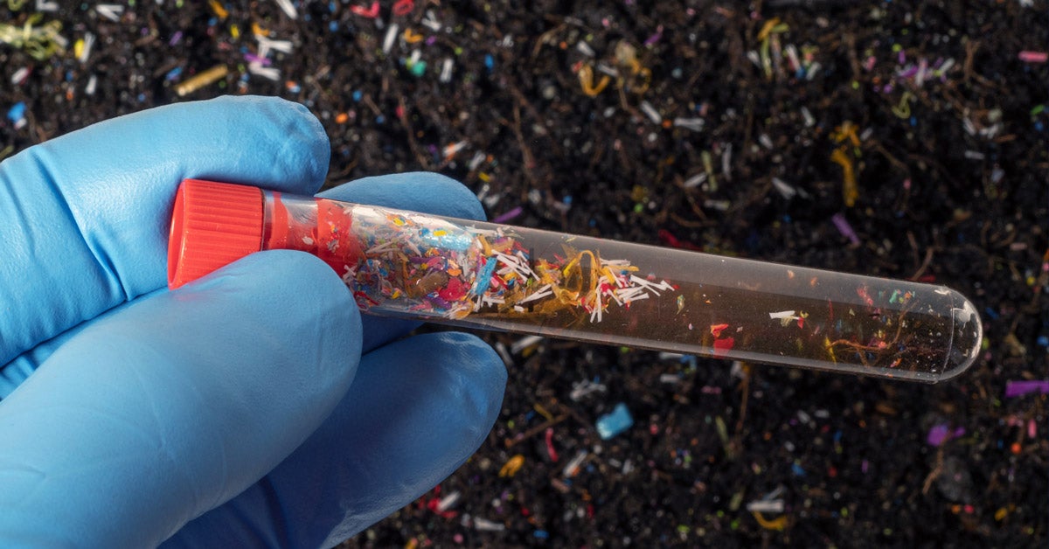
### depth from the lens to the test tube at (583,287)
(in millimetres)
176

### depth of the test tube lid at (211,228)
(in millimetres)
166

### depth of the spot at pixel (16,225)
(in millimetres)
174

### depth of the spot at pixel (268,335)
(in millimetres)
167

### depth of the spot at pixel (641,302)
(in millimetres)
176

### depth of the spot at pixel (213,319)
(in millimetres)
162

